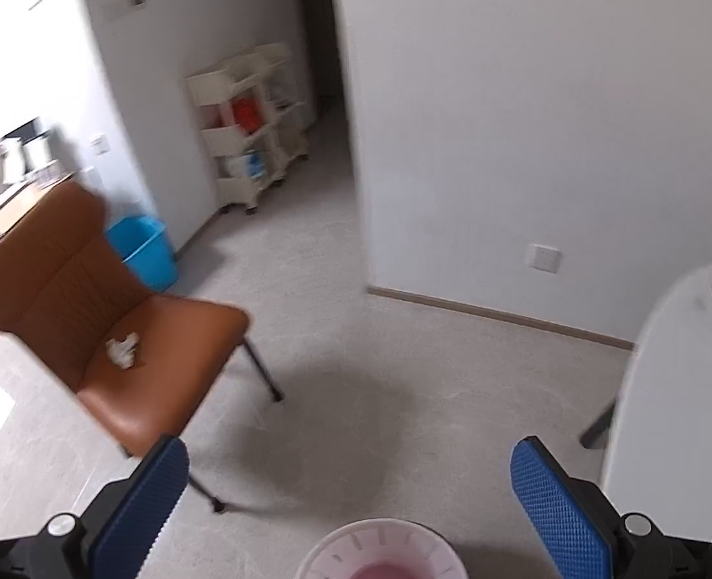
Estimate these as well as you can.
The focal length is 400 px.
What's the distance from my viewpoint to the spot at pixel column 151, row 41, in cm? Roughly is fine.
Depth: 140 centimetres.

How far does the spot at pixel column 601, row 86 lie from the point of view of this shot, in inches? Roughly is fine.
The depth is 30 inches.

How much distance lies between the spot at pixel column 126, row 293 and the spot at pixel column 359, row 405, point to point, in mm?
Approximately 806 millimetres.

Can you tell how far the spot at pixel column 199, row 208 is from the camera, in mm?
I'd estimate 2050 millimetres.

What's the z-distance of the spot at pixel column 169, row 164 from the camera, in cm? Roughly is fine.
It's about 177 centimetres away.

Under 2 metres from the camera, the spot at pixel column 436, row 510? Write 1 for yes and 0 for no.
1

